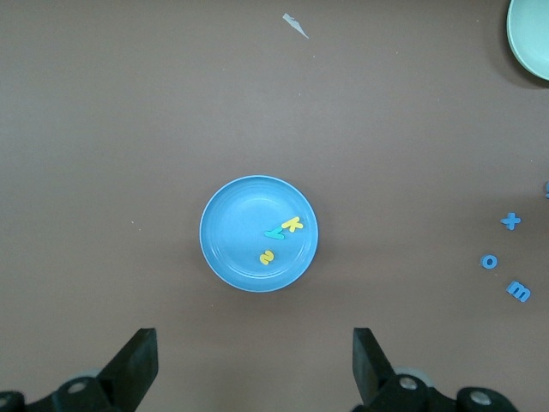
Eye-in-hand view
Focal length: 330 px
Operator: What lateral and vertical jog brings the TCP onto the line toward the blue plate at pixel (250, 206)? I need it in cm.
Robot: 3.5 cm left, then 3.2 cm up
Operator: how much further forward from the jaw tips to the blue plate at pixel (250, 206)
I need it in cm.
Robot: 40.7 cm
